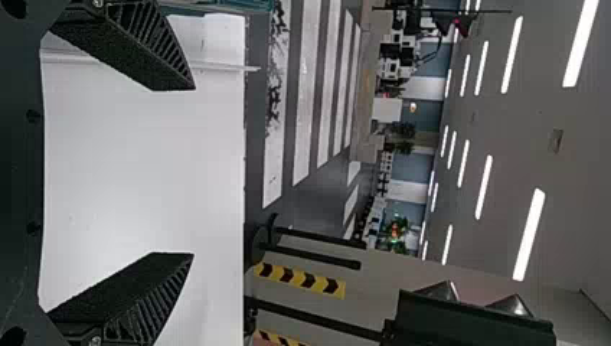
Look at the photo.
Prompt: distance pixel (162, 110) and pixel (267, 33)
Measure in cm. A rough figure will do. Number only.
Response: 210

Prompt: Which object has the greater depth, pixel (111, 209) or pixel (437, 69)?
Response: pixel (437, 69)

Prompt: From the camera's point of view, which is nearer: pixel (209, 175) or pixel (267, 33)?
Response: pixel (209, 175)

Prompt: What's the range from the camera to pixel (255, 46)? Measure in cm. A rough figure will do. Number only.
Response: 219

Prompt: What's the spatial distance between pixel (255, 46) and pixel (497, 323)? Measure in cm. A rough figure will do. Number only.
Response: 218

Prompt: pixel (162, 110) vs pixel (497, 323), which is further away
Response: pixel (497, 323)

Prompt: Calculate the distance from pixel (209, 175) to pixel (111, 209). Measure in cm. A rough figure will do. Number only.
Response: 20

